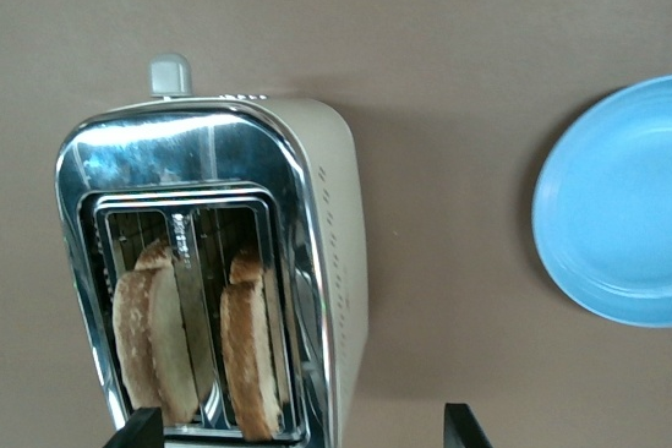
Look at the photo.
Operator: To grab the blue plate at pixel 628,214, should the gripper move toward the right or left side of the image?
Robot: Right
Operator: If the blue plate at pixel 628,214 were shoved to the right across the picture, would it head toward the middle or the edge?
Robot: The edge
